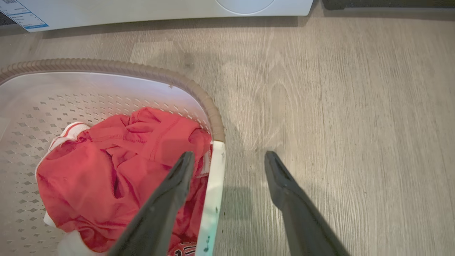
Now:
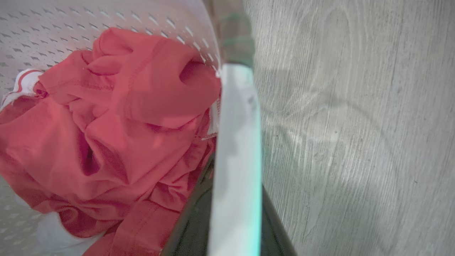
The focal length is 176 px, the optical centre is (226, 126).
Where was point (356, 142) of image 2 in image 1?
[309, 166]
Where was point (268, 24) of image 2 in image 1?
[236, 95]
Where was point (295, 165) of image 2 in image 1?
[268, 189]
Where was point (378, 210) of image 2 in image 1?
[342, 221]
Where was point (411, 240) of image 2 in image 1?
[381, 247]
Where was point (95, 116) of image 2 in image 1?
[126, 159]
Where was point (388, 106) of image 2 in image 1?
[325, 138]
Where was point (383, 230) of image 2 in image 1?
[353, 241]
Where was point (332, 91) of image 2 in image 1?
[284, 132]
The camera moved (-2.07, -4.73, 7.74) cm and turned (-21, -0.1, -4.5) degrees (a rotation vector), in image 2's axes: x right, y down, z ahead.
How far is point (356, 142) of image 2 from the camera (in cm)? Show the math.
Same point in image 1: (309, 166)
Lens distortion: small
Corrected for the turn = (309, 166) rotated by (21, 0.1, 4.5) degrees = (307, 107)
Parallax in x = 307 - 356 = -49 px
Pixels from centre = 307 - 226 = 81 px
Depth = (focal length × move right - pixels from centre × move ahead) / parallax = (176 × (-2.07) - 81 × 7.74) / (-49) = (-364.32 - 626.94) / (-49) = -991.26 / (-49) = 20.2 cm
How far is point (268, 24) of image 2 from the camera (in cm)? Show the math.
Same point in image 1: (236, 95)
Lens distortion: small
Corrected for the turn = (236, 95) rotated by (21, 0.1, 4.5) degrees = (243, 21)
Parallax in x = 243 - 268 = -25 px
Pixels from centre = 243 - 226 = 17 px
Depth = (focal length × move right - pixels from centre × move ahead) / parallax = (176 × (-2.07) - 17 × 7.74) / (-25) = (-364.32 - 131.58) / (-25) = -495.9 / (-25) = 19.8 cm
